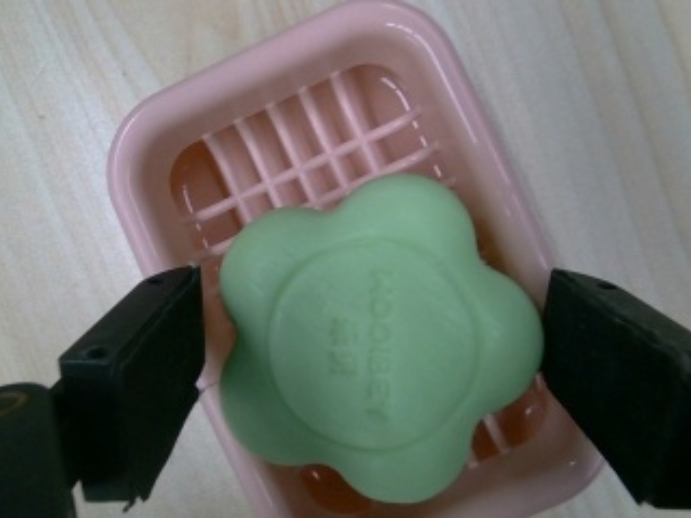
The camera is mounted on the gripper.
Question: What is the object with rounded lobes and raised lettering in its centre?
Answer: It looks like a flower-shaped bar of soap.

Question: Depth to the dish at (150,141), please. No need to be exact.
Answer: 104 millimetres

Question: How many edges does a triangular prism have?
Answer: Nine edges

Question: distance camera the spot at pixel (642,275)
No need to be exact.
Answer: 136 millimetres

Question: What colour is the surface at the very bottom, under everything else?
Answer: The surface is a pale beige wood colour.

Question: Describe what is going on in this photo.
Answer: A green flower-shaped bar with raised lettering rests on a pink plastic dish with a grid, on a light wood-grain surface. Two black gripper jaws reach in from the left and right, one on each side of the bar.

